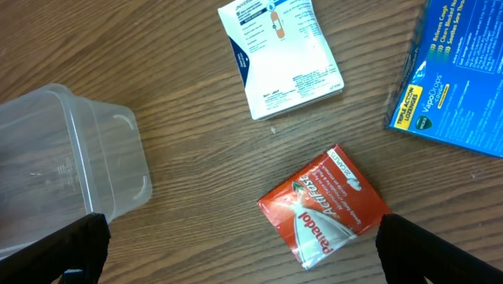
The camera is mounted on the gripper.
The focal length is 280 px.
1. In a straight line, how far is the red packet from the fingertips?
Approx. 15.9 cm.
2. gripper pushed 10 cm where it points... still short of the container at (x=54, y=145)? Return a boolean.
True
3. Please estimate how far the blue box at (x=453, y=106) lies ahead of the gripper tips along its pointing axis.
Approx. 12.4 cm.
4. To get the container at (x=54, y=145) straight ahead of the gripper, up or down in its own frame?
Down.
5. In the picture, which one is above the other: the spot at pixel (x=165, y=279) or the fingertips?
The fingertips.
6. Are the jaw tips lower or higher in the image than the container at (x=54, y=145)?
Lower.
